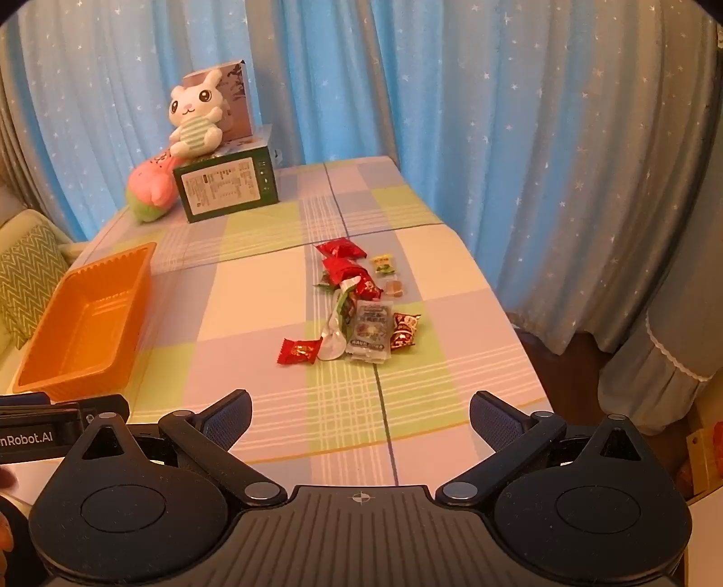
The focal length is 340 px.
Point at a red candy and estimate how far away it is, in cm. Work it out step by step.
Location: (298, 351)
Edges: (279, 352), (319, 350)
Span in pixels = √((319 − 279)² + (352 − 350)²) = 40 px
Physical span ≈ 4.5 cm
Depth = focal length × physical span / span in pixels = 340 × 4.5 / 40 = 38.2 cm
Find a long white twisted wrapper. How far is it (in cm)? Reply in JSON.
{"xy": [336, 329], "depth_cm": 36.5}
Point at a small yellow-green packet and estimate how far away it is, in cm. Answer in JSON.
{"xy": [384, 264], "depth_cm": 46.5}
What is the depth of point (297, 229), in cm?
57.4
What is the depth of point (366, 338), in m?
0.359
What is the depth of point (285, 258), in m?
0.513
